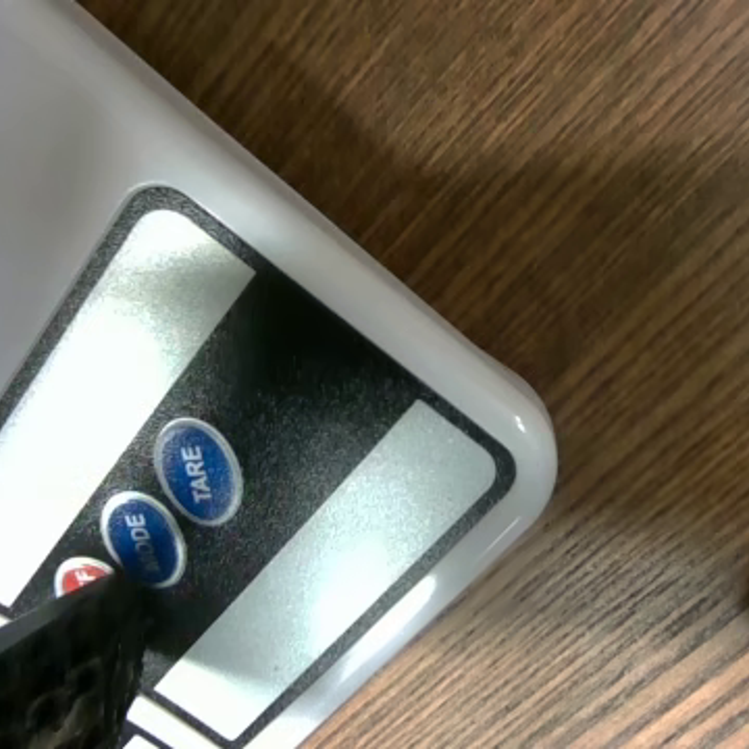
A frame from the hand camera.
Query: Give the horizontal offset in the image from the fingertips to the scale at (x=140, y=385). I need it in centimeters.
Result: left 4.0
